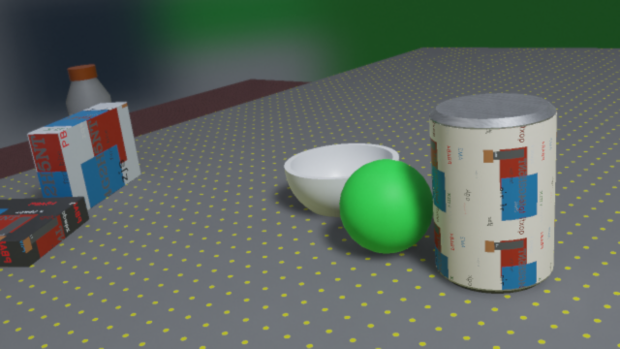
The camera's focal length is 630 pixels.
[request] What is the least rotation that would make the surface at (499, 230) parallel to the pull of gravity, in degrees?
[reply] 0
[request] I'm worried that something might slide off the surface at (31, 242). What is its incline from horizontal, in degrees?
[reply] 90
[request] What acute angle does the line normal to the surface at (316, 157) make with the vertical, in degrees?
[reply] 84
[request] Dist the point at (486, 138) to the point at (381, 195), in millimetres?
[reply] 91
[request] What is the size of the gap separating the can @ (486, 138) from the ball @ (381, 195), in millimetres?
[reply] 7
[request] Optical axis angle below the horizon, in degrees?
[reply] 18
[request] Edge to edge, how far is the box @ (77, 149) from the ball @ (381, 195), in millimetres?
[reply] 271
